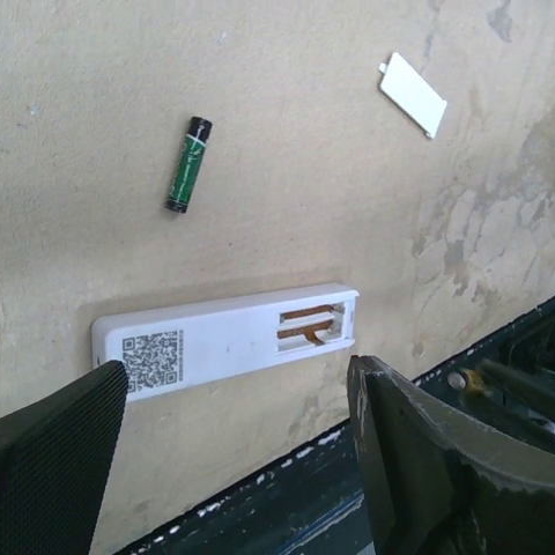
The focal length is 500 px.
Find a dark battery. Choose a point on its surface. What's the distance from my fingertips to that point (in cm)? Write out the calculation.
Where the fingertips would meet: at (243, 363), depth ≈ 14.8 cm
Dark battery: at (195, 141), depth ≈ 22.1 cm
Ahead = object depth - fingertip depth = 22.1 - 14.8 = 7.3 cm
Right of the fingertips ≈ -2.5 cm
Down from the fingertips ≈ -8.7 cm
Total distance = sqrt(ahead^2 + right^2 + down^2) = sqrt(7.3^2 + (-2.5)^2 + (-8.7)^2) = 11.6 cm
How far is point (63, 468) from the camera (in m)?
0.102
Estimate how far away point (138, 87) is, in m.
0.209
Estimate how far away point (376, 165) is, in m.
0.304
